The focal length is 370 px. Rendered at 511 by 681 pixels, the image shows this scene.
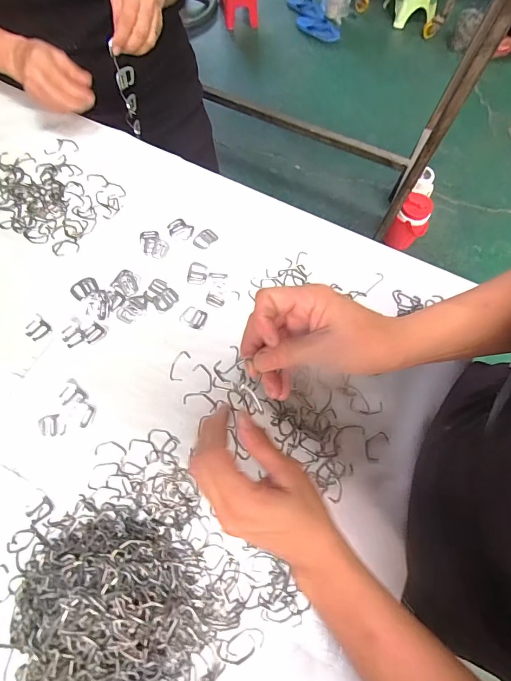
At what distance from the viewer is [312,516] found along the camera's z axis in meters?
0.246

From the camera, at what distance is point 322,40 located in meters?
1.887

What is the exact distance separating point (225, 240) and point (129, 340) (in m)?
0.190

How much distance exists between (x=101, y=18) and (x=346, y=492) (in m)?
0.777

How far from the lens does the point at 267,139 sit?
1.597m

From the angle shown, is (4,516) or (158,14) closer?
(4,516)

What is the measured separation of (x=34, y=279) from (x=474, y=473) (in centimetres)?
53.4

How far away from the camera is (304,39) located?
6.063 feet

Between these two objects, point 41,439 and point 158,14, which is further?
point 158,14

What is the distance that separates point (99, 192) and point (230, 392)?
0.354 m

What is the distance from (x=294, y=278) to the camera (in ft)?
1.621

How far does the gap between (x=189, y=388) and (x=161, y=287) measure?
142mm

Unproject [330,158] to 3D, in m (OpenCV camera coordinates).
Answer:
(0.335, -0.815, 1.633)

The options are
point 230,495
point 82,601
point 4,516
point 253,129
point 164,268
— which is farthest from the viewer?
point 253,129

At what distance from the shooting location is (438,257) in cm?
141.1

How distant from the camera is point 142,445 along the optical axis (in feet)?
1.353

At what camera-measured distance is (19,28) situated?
2.028 ft

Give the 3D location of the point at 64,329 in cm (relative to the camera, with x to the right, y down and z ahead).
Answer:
(-23.8, -1.3, 45.4)

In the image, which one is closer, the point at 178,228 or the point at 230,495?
the point at 230,495

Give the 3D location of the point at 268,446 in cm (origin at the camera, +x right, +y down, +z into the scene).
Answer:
(0.9, 7.4, 25.5)

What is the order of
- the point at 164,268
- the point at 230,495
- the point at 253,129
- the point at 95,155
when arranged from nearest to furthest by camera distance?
1. the point at 230,495
2. the point at 164,268
3. the point at 95,155
4. the point at 253,129

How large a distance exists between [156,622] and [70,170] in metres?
0.584

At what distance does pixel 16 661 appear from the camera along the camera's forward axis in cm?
34.1
